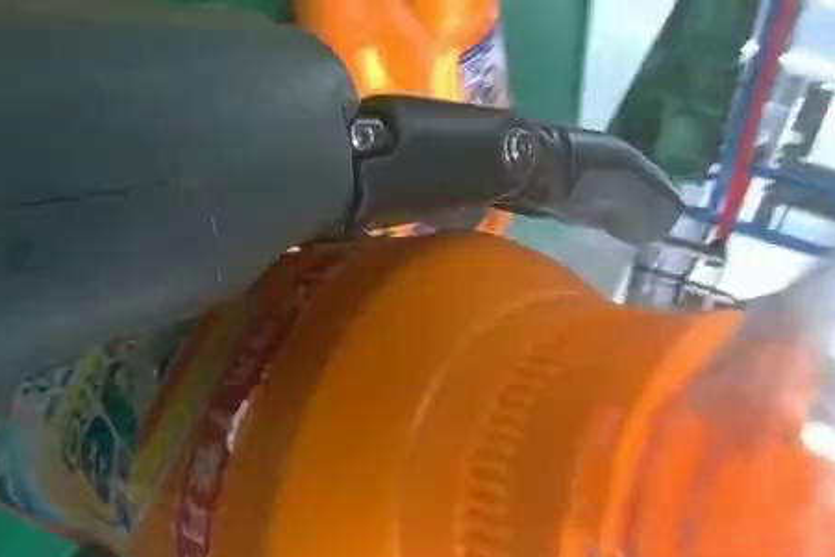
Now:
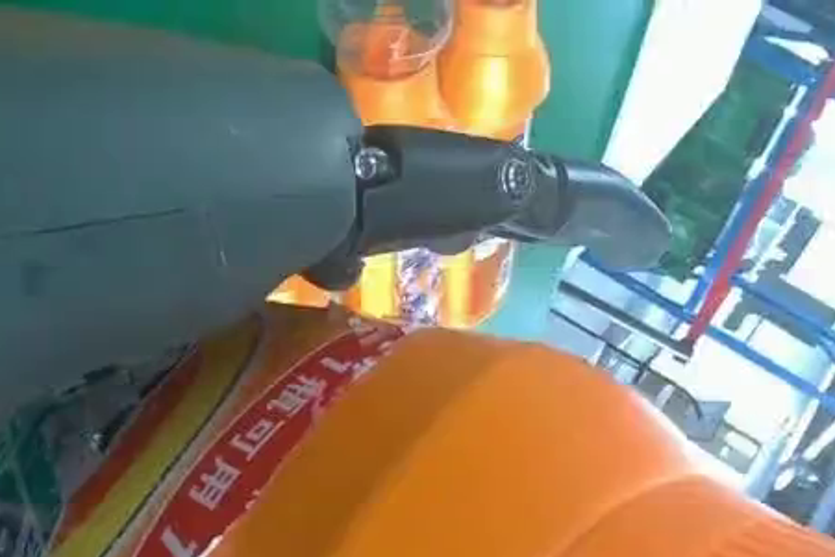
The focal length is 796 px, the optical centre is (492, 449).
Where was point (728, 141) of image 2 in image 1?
[714, 27]
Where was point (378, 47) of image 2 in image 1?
out of view
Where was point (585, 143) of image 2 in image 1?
[562, 49]
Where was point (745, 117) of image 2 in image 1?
out of view
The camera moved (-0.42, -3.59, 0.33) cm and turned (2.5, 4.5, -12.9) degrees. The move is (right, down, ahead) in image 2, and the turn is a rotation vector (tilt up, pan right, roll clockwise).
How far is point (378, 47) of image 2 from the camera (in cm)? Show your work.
In image 1: out of view, so can't triangulate
Depth by eye ≈ 36.9 cm
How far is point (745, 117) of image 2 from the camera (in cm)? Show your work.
In image 1: out of view, so can't triangulate
Depth by eye ≈ 242.8 cm
